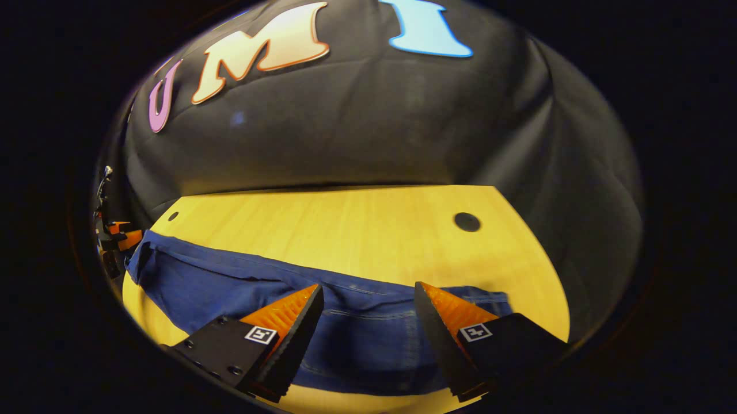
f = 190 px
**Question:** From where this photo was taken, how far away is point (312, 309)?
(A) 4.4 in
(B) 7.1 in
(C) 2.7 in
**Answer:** A

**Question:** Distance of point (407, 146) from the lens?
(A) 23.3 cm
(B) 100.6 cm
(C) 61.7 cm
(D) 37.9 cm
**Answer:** D

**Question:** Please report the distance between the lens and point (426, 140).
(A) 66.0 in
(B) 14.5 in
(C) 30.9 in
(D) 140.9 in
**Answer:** B

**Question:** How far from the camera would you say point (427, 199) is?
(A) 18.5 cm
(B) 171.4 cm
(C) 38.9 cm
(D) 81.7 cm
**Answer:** C

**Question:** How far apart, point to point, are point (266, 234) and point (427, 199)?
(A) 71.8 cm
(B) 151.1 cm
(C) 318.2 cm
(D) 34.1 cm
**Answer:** D

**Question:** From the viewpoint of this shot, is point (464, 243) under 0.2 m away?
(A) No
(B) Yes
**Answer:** A

